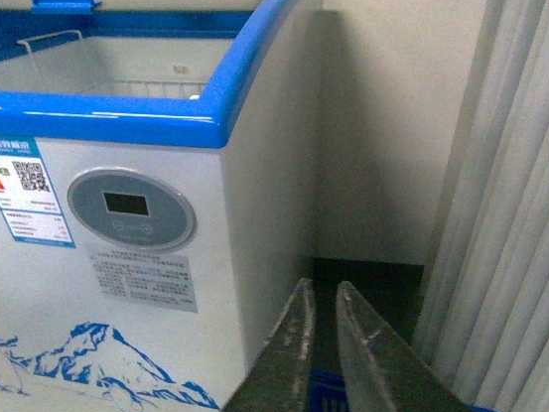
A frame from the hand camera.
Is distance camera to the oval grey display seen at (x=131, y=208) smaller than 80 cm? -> Yes.
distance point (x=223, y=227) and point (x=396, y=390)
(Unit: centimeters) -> That's roughly 28.6 cm.
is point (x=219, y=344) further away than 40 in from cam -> No.
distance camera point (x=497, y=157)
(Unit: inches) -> The camera is 23.7 in from point (x=497, y=157).
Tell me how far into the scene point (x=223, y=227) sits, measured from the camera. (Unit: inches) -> I'd say 13.4 in.
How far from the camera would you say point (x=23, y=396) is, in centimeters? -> Approximately 59.8 cm.
